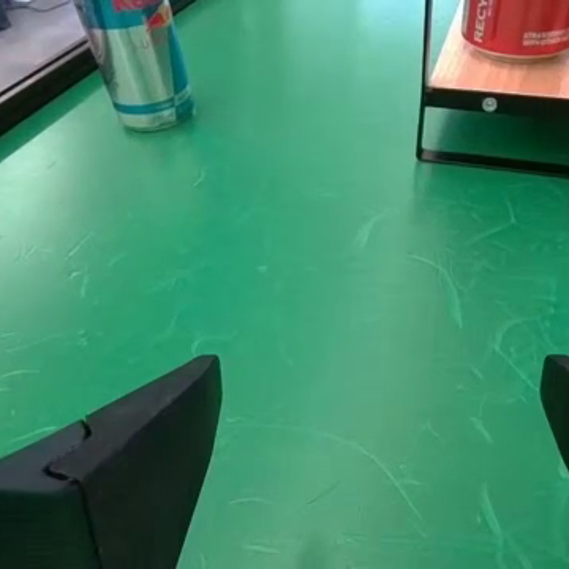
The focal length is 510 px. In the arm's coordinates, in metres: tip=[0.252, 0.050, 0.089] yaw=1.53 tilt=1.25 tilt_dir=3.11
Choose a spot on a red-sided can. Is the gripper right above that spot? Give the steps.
Red-sided can: at (514, 29)
Where the gripper would land: (378, 561)
Error right in the picture ≈ 0.089 m
Error up in the picture ≈ 0.231 m
Picture right, in the arm's axes = (cos(yaw), sin(yaw)) = (cos(1.53), sin(1.53)) = (0.041, 0.999)
Picture up, in the arm's axes = (-sin(yaw), cos(yaw)) = (-0.999, 0.041)
Move = error right · picture right + error up · picture up = 0.089 · (0.041, 0.999) + 0.231 · (-0.999, 0.041) = (-0.227, 0.098) m
Target = tip + move = (0.252, 0.050) + (-0.227, 0.098) = (0.025, 0.148) m
Distance to move = √((-0.227)² + 0.098²) = 0.247 m
Lined up (within 0.02 m)? 0.247 ≥ 0.02, so no
